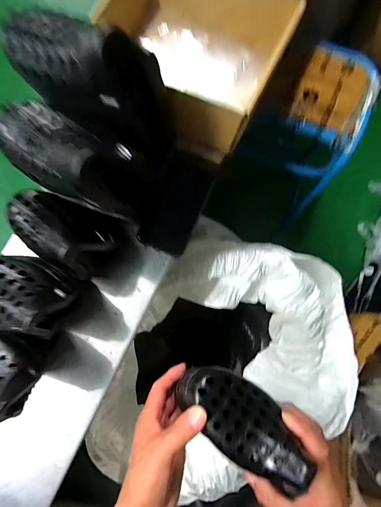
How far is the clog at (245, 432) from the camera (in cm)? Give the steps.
Edge pixels: (186, 369), (308, 491)
Actual size ≈ 17.9 cm
Apparent size = sqrt((308 - 186)^2 + (491 - 369)^2) = 173 px
Focal length ≈ 300 px
Distance from the camera = focal length * actual size / apparent size = 300 * 17.9 / 173 = 31.0 cm
